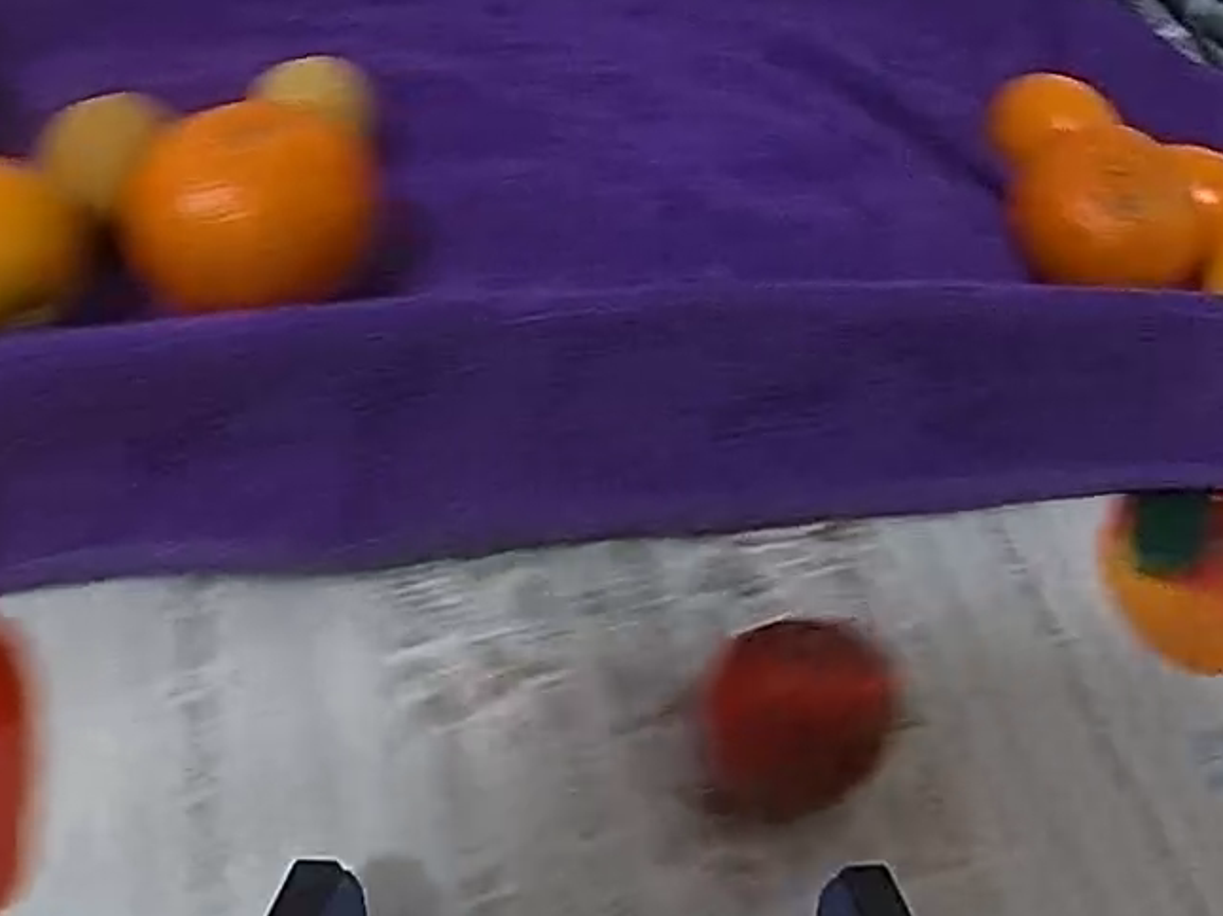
What's the dark red fruit at pixel 803,689's width (cm)? Format: JSON Answer: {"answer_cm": 2.3}
How far does the purple cloth-lined tray lie from the point of view of this shot (cm)? Format: JSON Answer: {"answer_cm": 27.6}
What depth does the camera see the dark red fruit at pixel 803,689 at (cm)? Format: JSON Answer: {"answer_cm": 13.3}
